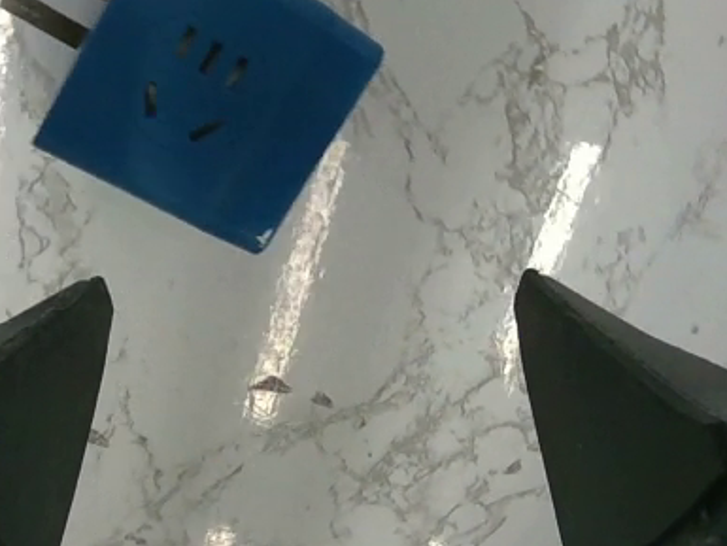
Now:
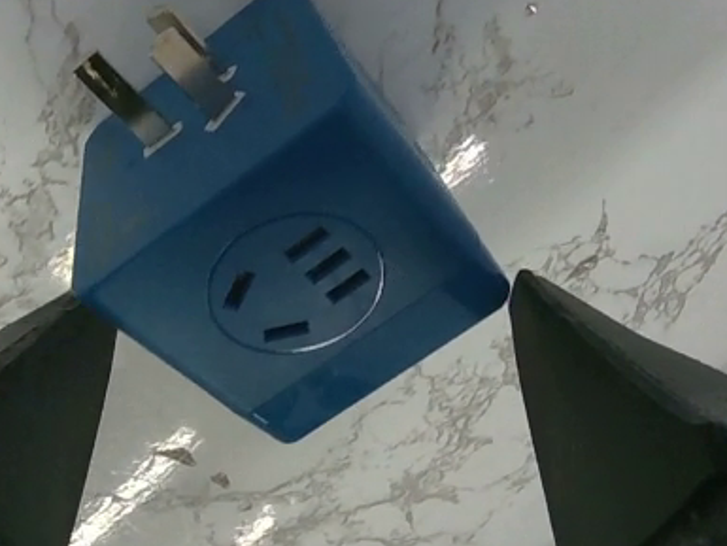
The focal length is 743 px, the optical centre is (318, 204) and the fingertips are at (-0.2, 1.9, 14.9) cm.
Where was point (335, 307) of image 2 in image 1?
[237, 95]
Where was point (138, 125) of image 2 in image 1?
[81, 44]
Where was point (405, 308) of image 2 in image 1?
[293, 87]
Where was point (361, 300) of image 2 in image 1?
[254, 84]
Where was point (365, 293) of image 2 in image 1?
[253, 76]
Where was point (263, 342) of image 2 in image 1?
[192, 142]
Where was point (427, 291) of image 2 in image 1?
[306, 69]
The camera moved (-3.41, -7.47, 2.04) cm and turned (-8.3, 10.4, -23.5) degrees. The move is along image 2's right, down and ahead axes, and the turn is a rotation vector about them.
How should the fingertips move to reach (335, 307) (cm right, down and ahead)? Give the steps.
Match in image 1: (237, 95)
Lens distortion: small
With the camera's turn undone = (237, 95) rotated by (8.3, -10.4, 23.5) degrees = (172, -74)
Parallax in y = -74 − 307 = -381 px
Pixels from centre = -74 − 204 = -278 px
Depth = (focal length × move down − pixels from centre × move ahead) ÷ parallax = (743 × (-7.47) − (-278) × 2.04) ÷ (-381) = (-5550.21 − (-567.12)) ÷ (-381) = -4983.09 ÷ (-381) = 13.1 cm
Right of the camera = (x − centre x) × depth ÷ focal length = (335 − 318) × 13.1 ÷ 743 = 0.3 cm
Down from the camera = (y − centre y) × depth ÷ focal length = (307 − 204) × 13.1 ÷ 743 = 1.8 cm
Offset = (right, down, depth) − fingertips = (0.3, 1.8, 13.1) − (-0.2, 1.9, 14.9) = (0.5, -0.1, -1.8) cm
If I closed now, would that point be between the fingertips? maybe
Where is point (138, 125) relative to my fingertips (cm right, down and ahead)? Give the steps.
Match in image 1: (81, 44)
Lens distortion: small
With the camera's turn undone = (81, 44) rotated by (8.3, -10.4, 23.5) degrees = (29, -210)
Parallax in y = -210 − 125 = -335 px
Pixels from centre = -210 − 204 = -414 px
Depth = (focal length × move down − pixels from centre × move ahead) ÷ parallax = (743 × (-7.47) − (-414) × 2.04) ÷ (-335) = (-5550.21 − (-844.56)) ÷ (-335) = -4705.65 ÷ (-335) = 14.0 cm
Right of the camera = (x − centre x) × depth ÷ focal length = (138 − 318) × 14.0 ÷ 743 = -3.4 cm
Down from the camera = (y − centre y) × depth ÷ focal length = (125 − 204) × 14.0 ÷ 743 = -1.5 cm
Offset = (right, down, depth) − fingertips = (-3.4, -1.5, 14.0) − (-0.2, 1.9, 14.9) = (-3.2, -3.4, -0.9) cm
If I closed now, would that point be between the fingertips? no
